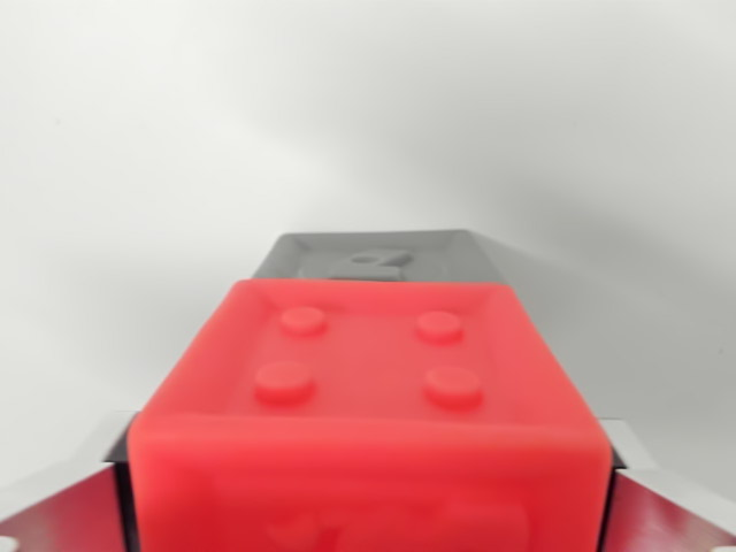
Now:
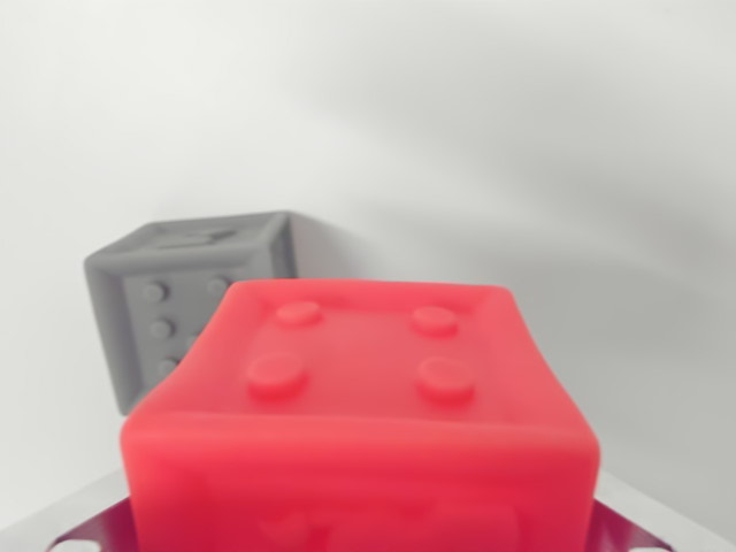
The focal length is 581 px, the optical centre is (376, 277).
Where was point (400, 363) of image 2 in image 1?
moved
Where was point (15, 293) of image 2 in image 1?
[92, 312]
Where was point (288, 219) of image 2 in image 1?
[472, 241]
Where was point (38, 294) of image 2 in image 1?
[123, 316]
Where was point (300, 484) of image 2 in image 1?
moved
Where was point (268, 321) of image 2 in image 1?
moved
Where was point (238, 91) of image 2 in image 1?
[429, 63]
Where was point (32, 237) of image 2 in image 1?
[124, 240]
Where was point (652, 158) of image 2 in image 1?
out of view
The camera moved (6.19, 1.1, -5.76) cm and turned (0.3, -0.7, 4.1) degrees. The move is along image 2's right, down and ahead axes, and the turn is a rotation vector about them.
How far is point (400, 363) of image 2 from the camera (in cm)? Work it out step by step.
In image 1: it moved, so can't triangulate
Estimated depth ~ 8.5 cm
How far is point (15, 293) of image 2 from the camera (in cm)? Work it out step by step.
In image 1: (92, 312)
Lens distortion: small
With the camera's turn undone = (92, 312) rotated by (-0.3, 0.7, -4.1) degrees = (104, 335)
Disparity in x = 104 - 15 = 89 px
Pixels from centre = 104 - 376 = -272 px
Depth = (focal length * move right - pixels from centre * move ahead) / disparity = (581 * 6.19 - (-272) * (-5.76)) / 89 = (3596.39 - 1566.72) / 89 = 2029.67 / 89 = 22.8 cm
